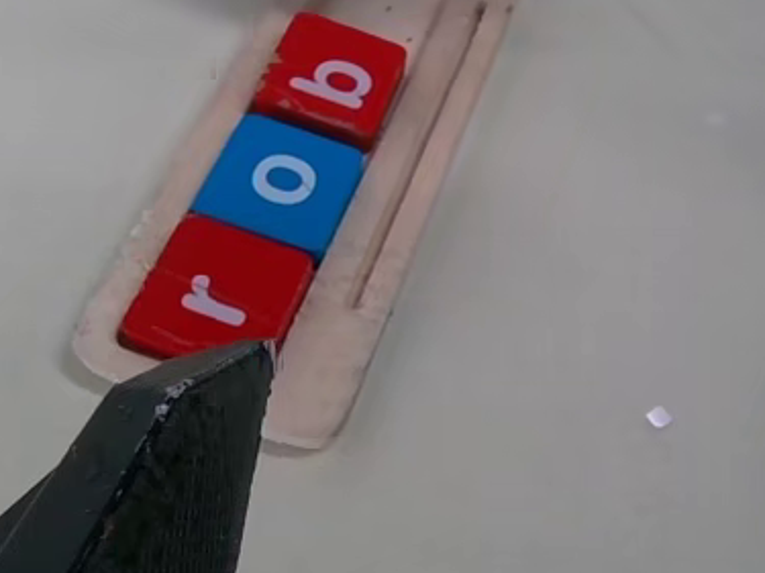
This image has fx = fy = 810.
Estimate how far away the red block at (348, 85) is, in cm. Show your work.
Real size: about 3.1 cm
Edge pixels: (273, 58), (392, 102)
Size in pixels = sqrt((392 - 273)^2 + (102 - 58)^2) = 127 px
Distance = focal length * real size / size in pixels = 810 * 3.1 / 127 = 19.8 cm
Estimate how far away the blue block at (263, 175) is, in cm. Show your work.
Real size: about 3.2 cm
Edge pixels: (219, 159), (347, 207)
Size in pixels = sqrt((347 - 219)^2 + (207 - 159)^2) = 137 px
Distance = focal length * real size / size in pixels = 810 * 3.2 / 137 = 18.9 cm
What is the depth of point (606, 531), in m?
0.16
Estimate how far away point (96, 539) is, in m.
0.06
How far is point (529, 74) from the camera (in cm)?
22.0
